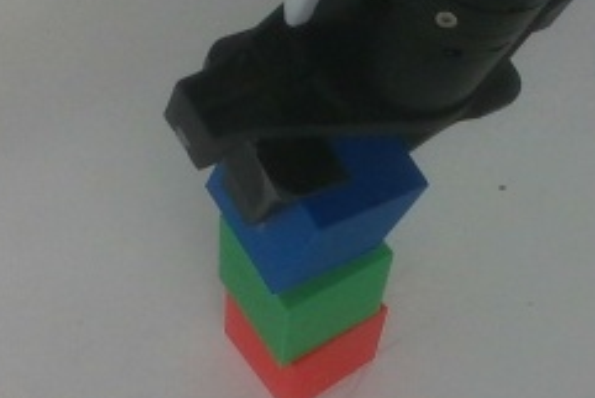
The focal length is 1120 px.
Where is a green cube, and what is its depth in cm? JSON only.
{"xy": [302, 317], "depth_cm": 43.3}
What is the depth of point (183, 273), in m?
0.54
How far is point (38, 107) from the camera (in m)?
0.60
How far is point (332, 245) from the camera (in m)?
0.40
